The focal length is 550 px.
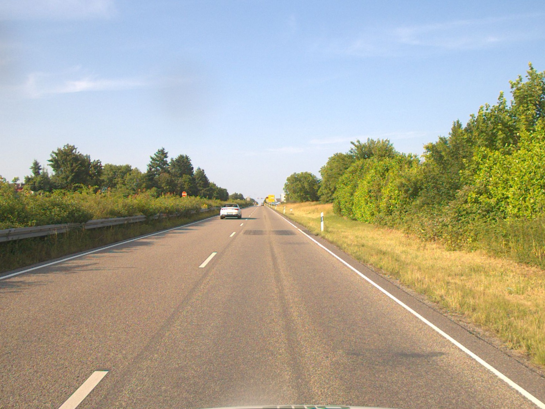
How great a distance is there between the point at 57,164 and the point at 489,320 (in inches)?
2885

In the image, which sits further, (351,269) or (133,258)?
(133,258)

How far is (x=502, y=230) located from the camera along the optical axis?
16777 mm

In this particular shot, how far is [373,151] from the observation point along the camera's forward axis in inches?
2039

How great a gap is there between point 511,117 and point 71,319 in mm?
20976

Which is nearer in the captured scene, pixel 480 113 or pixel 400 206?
pixel 480 113

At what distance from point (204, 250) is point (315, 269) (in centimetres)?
554

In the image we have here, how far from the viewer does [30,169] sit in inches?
2617

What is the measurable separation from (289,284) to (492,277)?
4.33 metres

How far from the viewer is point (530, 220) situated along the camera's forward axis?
51.9ft

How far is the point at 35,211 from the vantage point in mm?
16059

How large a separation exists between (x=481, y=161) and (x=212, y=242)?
1097cm

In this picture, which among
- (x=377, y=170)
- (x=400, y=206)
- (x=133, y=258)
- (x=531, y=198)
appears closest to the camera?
(x=133, y=258)

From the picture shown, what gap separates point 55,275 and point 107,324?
503 cm

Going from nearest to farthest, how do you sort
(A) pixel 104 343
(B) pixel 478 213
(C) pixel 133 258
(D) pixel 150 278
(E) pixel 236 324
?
1. (A) pixel 104 343
2. (E) pixel 236 324
3. (D) pixel 150 278
4. (C) pixel 133 258
5. (B) pixel 478 213

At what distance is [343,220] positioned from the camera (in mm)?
45432

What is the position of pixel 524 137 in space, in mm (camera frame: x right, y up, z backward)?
(9322, 2357, -20267)

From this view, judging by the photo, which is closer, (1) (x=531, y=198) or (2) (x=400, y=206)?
(1) (x=531, y=198)

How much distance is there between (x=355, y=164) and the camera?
44346mm

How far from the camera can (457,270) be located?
493 inches

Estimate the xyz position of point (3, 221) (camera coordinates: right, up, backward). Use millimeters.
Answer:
(-7184, -420, -14780)

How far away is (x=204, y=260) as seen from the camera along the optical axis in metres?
14.7

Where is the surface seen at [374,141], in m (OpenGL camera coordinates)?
(9.84, 5.83, -53.12)
